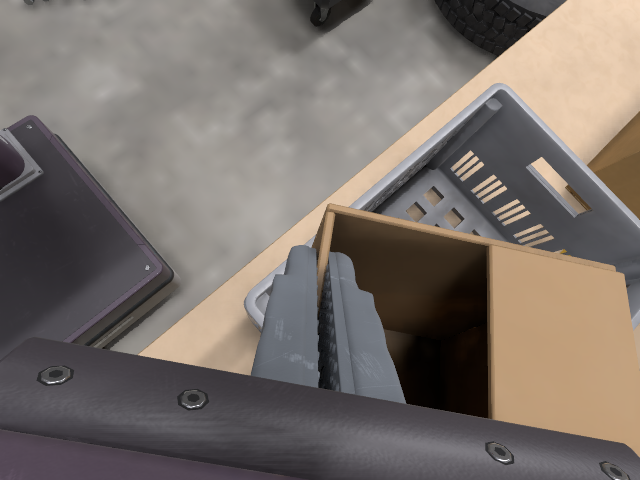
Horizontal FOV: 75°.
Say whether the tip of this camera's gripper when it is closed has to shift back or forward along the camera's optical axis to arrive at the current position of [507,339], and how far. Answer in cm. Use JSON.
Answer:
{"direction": "back", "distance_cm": 2.3}

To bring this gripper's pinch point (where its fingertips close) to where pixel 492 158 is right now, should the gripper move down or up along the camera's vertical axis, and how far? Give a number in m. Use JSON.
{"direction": "up", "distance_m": 0.129}

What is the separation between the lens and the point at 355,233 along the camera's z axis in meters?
0.193

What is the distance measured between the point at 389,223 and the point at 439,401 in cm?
21.1

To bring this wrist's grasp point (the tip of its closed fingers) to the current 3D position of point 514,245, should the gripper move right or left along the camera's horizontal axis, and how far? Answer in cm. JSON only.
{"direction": "right", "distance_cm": 8.8}

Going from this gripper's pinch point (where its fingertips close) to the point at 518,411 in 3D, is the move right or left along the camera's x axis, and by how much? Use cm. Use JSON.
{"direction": "right", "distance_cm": 7.4}

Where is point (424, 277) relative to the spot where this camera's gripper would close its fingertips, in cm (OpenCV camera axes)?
(5.9, 0.5, 4.3)

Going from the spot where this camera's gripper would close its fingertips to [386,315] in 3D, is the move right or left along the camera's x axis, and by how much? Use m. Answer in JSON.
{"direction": "right", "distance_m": 0.051}

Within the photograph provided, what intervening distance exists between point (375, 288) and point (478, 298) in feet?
0.198

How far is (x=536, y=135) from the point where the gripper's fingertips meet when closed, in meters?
0.432

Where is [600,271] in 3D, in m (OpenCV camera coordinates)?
(0.123, 0.014, 0.182)

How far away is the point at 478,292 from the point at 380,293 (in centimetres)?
5.9

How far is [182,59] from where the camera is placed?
3.930 ft

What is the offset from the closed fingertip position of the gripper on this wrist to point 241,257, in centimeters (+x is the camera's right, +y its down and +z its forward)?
(-20.4, 3.1, 90.7)

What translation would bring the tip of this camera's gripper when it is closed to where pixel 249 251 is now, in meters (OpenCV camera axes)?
(-0.184, 0.015, 0.913)

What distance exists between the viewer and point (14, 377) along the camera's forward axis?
0.061m

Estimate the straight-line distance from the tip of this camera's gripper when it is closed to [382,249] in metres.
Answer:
0.039

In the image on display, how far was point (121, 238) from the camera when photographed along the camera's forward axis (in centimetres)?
82.3

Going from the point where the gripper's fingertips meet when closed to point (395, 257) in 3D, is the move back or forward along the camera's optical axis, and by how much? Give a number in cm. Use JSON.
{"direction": "forward", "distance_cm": 2.5}

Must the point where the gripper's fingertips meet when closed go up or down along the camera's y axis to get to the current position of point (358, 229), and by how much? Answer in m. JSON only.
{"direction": "up", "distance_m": 0.020}
